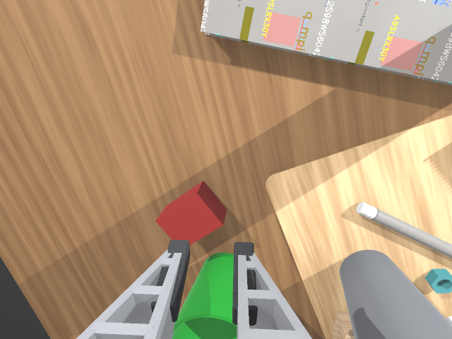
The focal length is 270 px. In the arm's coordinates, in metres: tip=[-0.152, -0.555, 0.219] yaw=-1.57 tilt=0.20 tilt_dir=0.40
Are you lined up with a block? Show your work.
Block: at (193, 215)
Spot straight below the gripper: (235, 162)
Offset right in the image: about -0.033 m
Offset up in the image: about -0.040 m
Image right, in the arm's axes = (cos(yaw), sin(yaw)) = (cos(-1.57), sin(-1.57)) = (0.001, -1.000)
Image up, in the arm's axes = (-sin(yaw), cos(yaw)) = (1.000, 0.001)
Move = offset right * image right + offset up * image up = -0.033 * (0.001, -1.000) + (-0.040) * (1.000, 0.001) = (-0.040, 0.033) m
New position = tip + move = (-0.152, -0.555) + (-0.040, 0.033) = (-0.192, -0.522) m
Length of the move = sqrt((-0.040)^2 + 0.033^2) = 0.052 m
Lined up (within 0.02 m)? 0.052 >= 0.02, so no
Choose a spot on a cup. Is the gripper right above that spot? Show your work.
Cup: at (209, 302)
Spot straight below the gripper: (235, 162)
Offset right in the image: about -0.012 m
Offset up in the image: about -0.088 m
Image right, in the arm's axes = (cos(yaw), sin(yaw)) = (cos(-1.57), sin(-1.57)) = (0.001, -1.000)
Image up, in the arm's axes = (-sin(yaw), cos(yaw)) = (1.000, 0.001)
Move = offset right * image right + offset up * image up = -0.012 * (0.001, -1.000) + (-0.088) * (1.000, 0.001) = (-0.088, 0.012) m
New position = tip + move = (-0.152, -0.555) + (-0.088, 0.012) = (-0.240, -0.543) m
Length of the move = sqrt((-0.088)^2 + 0.012^2) = 0.089 m
Lined up (within 0.02 m)? 0.089 >= 0.02, so no
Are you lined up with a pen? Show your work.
Pen: at (405, 229)
Spot straight below the gripper: (235, 162)
Offset right in the image: about 0.147 m
Offset up in the image: about -0.048 m
Image right, in the arm's axes = (cos(yaw), sin(yaw)) = (cos(-1.57), sin(-1.57)) = (0.001, -1.000)
Image up, in the arm's axes = (-sin(yaw), cos(yaw)) = (1.000, 0.001)
Move = offset right * image right + offset up * image up = 0.147 * (0.001, -1.000) + (-0.048) * (1.000, 0.001) = (-0.048, -0.147) m
New position = tip + move = (-0.152, -0.555) + (-0.048, -0.147) = (-0.200, -0.702) m
Length of the move = sqrt((-0.048)^2 + (-0.147)^2) = 0.155 m
Lined up (within 0.02 m)? 0.155 >= 0.02, so no
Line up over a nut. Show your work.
Nut: at (441, 284)
Spot straight below the gripper: (235, 162)
Offset right in the image: about 0.195 m
Offset up in the image: about -0.109 m
Image right, in the arm's axes = (cos(yaw), sin(yaw)) = (cos(-1.57), sin(-1.57)) = (0.001, -1.000)
Image up, in the arm's axes = (-sin(yaw), cos(yaw)) = (1.000, 0.001)
Move = offset right * image right + offset up * image up = 0.195 * (0.001, -1.000) + (-0.109) * (1.000, 0.001) = (-0.109, -0.195) m
New position = tip + move = (-0.152, -0.555) + (-0.109, -0.195) = (-0.261, -0.750) m
Length of the move = sqrt((-0.109)^2 + (-0.195)^2) = 0.223 m
Lined up already (within 0.02 m)? 0.223 >= 0.02, so no
